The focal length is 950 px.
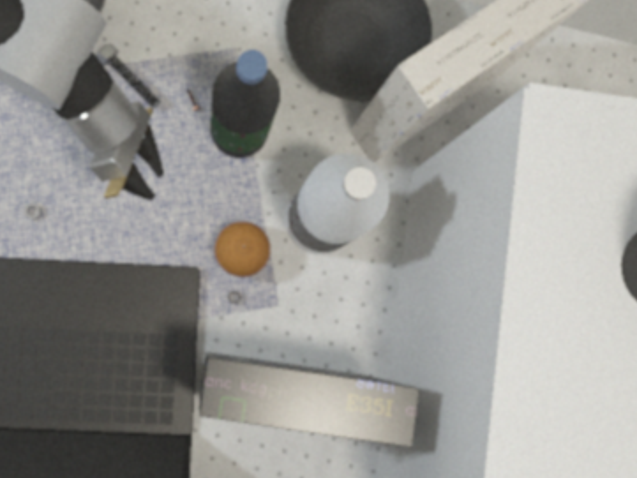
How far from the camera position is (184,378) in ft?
3.845

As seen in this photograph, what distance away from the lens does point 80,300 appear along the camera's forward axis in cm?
116.5

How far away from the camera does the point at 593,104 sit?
82.7cm

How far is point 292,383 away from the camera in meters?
0.910

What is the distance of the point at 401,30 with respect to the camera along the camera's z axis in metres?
1.248

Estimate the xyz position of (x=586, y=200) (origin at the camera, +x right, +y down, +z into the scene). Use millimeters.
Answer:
(225, -33, 818)

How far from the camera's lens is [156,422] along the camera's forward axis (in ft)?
3.810

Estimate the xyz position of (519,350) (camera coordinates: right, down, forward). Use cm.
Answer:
(16.6, 9.2, 79.8)

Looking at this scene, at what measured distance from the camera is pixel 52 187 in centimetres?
118.6

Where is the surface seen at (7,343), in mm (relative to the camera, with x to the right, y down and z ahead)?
(-382, 128, 1149)

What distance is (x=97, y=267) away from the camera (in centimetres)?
117.2

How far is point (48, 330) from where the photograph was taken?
1156mm
